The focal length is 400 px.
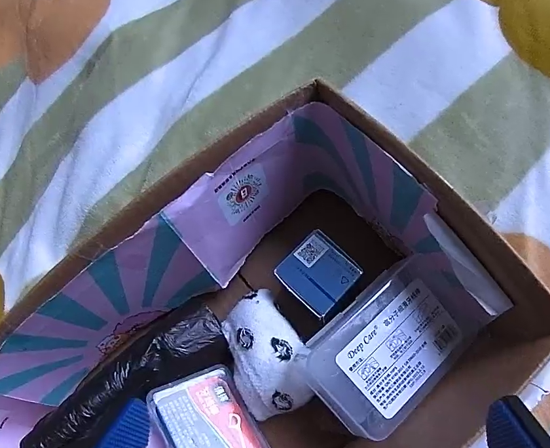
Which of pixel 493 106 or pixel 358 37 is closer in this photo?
pixel 493 106

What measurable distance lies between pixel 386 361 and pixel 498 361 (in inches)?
2.10

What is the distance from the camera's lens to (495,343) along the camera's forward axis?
0.542 ft

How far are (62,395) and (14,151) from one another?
25.3 centimetres

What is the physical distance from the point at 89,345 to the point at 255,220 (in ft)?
0.424

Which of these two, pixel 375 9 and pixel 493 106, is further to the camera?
pixel 375 9

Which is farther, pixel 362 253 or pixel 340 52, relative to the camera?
pixel 340 52

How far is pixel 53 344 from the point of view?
0.647ft

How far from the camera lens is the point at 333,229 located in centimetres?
25.3

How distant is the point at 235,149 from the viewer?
18.7 centimetres

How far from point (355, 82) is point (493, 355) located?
0.213 metres

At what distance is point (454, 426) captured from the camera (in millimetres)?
130

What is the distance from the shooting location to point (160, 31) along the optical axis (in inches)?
13.27

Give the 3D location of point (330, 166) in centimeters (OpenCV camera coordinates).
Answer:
(3.3, -3.5, 23.5)

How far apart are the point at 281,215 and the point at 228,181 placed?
0.066m

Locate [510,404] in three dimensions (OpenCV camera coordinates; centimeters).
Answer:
(6.4, 4.8, 8.7)

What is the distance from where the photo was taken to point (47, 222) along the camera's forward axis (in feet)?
1.021

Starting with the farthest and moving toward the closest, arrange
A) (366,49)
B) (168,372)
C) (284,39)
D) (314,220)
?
(284,39)
(366,49)
(314,220)
(168,372)

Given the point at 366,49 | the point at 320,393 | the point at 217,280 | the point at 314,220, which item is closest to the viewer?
the point at 320,393

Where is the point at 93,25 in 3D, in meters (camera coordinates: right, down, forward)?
(-0.181, -0.200, 0.333)

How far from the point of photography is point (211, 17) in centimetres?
34.1

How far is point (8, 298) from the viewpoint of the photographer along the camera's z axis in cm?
29.2

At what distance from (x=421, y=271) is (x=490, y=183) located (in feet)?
0.325
